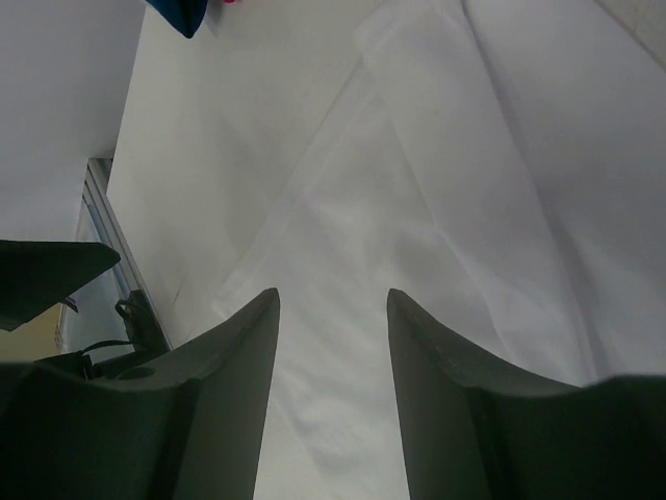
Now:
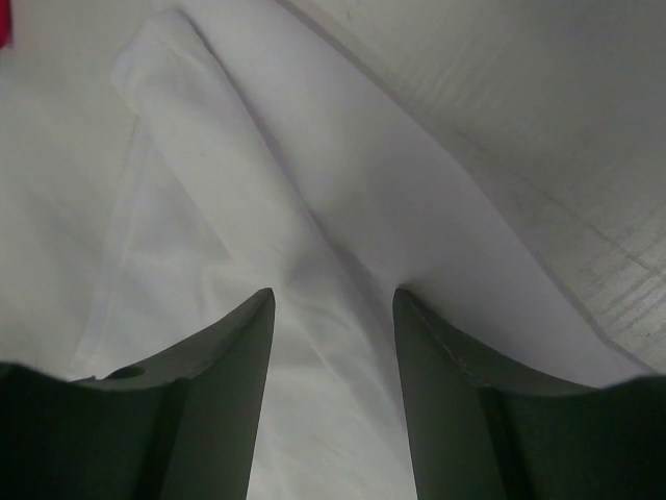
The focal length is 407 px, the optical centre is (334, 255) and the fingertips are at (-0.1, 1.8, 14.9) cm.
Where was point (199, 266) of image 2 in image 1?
[388, 221]
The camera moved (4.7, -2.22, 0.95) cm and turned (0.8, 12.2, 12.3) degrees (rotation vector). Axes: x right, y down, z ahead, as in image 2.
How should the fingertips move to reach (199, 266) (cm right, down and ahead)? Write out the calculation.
In image 1: (388, 221)
Lens distortion: small
Without the rotation = (388, 221) rotated by (-0.8, -12.2, -12.3) degrees = (294, 225)
Parallax in x = 294 - 199 = 95 px
Pixels from centre = 294 - 334 = -40 px
Depth = (focal length × move right - pixels from centre × move ahead) / parallax = (407 × 4.7 - (-40) × 0.95) / 95 = (1912.9 - (-38)) / 95 = 1950.9 / 95 = 20.5 cm
Right of the camera = (x - centre x) × depth / focal length = (199 - 334) × 20.5 / 407 = -6.8 cm
Down from the camera = (y - centre y) × depth / focal length = (266 - 255) × 20.5 / 407 = 0.6 cm
Offset = (right, down, depth) - fingertips = (-6.8, 0.6, 20.5) - (-0.1, 1.8, 14.9) = (-6.7, -1.2, 5.6) cm
Between the fingers? no
